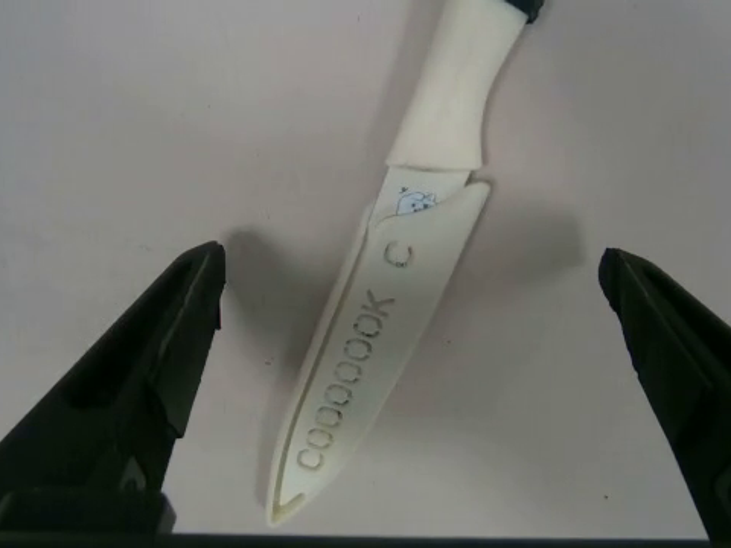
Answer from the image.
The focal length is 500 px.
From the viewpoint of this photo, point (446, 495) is 0.173m away.
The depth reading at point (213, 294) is 0.121m.
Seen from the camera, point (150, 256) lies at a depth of 0.158m.
